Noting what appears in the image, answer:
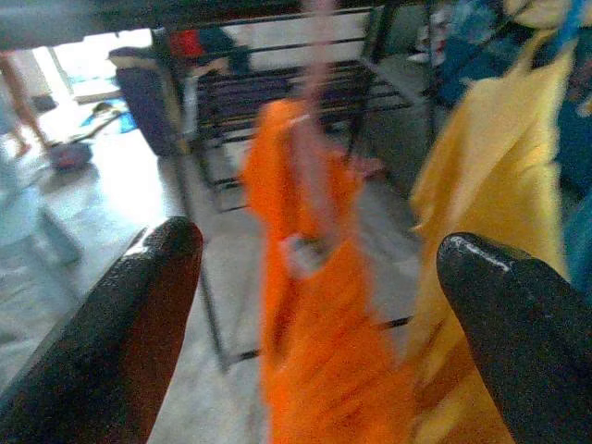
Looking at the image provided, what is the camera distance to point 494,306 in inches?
2.99

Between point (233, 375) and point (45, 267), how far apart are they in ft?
1.75

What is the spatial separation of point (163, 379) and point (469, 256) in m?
0.07

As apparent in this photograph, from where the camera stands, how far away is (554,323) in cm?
6.1

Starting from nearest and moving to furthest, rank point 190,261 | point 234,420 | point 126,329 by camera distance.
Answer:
point 126,329, point 190,261, point 234,420

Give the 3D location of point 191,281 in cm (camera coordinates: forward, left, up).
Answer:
(9.2, 2.6, -1.4)

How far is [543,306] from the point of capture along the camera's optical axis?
64mm

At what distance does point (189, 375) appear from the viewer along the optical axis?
85.1cm

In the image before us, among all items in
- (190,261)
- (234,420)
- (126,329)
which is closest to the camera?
(126,329)

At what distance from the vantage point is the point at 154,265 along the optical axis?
73mm

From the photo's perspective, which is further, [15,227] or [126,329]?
[15,227]

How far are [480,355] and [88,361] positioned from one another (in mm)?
76

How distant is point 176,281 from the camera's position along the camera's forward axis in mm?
80

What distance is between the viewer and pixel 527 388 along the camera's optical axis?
0.07 meters

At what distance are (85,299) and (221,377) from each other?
85.4 cm

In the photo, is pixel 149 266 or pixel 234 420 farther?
pixel 234 420

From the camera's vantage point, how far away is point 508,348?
0.07 m

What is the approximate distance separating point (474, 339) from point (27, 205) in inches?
44.79

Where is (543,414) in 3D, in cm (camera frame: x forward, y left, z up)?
(6.3, -4.1, -3.2)

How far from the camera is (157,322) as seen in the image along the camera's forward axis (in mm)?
71

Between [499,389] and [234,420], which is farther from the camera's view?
[234,420]

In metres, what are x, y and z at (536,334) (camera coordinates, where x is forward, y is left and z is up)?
(0.064, -0.041, -0.019)
